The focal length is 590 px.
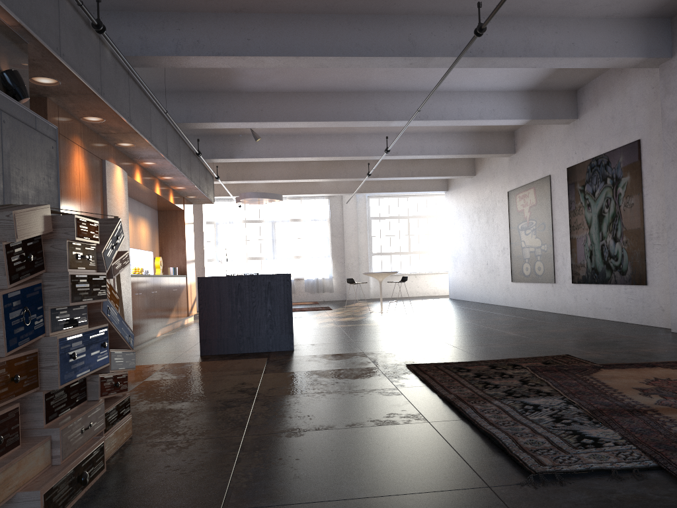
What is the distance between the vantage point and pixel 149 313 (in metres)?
9.15

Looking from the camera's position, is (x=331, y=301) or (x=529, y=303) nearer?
(x=529, y=303)

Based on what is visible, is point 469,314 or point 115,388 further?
point 469,314

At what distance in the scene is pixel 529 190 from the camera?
12.4 metres

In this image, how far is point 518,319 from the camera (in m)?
10.3

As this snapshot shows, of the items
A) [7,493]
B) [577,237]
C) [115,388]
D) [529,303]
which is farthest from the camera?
[529,303]

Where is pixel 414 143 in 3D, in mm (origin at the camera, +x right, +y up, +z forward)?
(1128, 2716, 12871)

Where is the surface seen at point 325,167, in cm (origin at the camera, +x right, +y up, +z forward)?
(-101, 263, 1552)

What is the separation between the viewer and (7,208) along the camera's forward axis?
7.74 ft

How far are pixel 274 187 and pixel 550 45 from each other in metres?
12.1

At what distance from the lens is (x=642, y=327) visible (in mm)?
8198

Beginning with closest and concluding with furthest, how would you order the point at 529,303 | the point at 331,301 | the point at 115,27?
1. the point at 115,27
2. the point at 529,303
3. the point at 331,301

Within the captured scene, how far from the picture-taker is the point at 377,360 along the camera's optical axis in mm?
6131

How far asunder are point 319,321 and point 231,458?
28.4 ft

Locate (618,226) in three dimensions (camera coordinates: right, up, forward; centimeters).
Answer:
(397, 63, 911)

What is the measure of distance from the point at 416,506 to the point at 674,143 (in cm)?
678

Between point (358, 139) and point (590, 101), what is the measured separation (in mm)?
4864

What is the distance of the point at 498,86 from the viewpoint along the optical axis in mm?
9830

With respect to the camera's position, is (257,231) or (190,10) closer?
(190,10)

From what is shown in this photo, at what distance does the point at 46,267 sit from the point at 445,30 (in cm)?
575

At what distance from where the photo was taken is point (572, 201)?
34.7 ft

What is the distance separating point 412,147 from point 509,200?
2653 millimetres

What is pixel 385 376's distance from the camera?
204 inches
